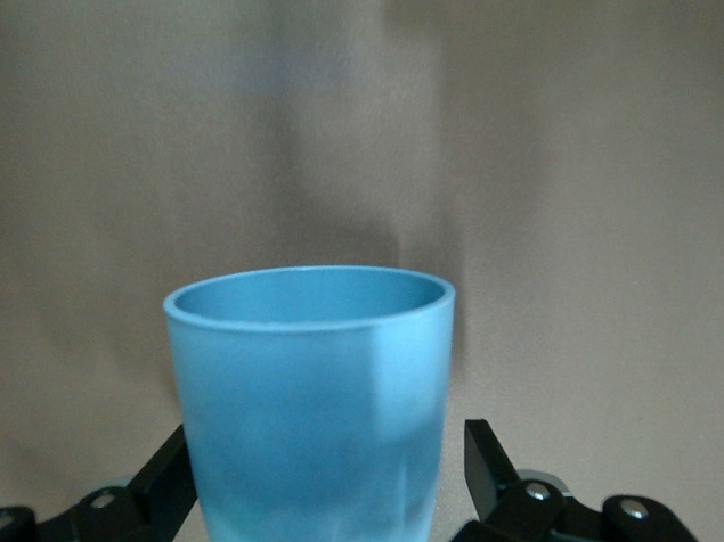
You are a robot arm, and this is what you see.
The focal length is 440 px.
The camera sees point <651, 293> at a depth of 183 millimetres.
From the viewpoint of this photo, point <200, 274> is 164 millimetres away.
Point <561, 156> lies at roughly 177 millimetres from the camera.
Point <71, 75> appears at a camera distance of 152 millimetres.
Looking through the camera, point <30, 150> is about 153 millimetres away.
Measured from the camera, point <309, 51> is 163 millimetres away.
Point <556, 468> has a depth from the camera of 186 millimetres.
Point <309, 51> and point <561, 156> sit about 107 millimetres from each other.
